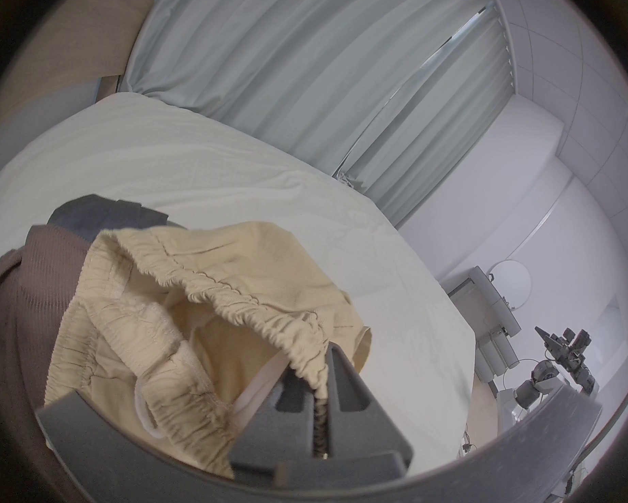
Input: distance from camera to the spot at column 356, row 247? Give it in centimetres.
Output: 55.7 cm.
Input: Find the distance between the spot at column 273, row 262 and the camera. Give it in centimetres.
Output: Approximately 18.8 cm.
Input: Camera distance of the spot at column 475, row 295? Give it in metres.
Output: Depth: 1.908 m.
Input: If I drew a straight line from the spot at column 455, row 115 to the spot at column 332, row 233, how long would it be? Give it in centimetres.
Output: They're about 183.3 cm apart.
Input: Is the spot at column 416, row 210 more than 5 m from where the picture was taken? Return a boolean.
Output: False
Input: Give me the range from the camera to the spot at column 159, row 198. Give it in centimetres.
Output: Roughly 22.1 cm from the viewpoint.
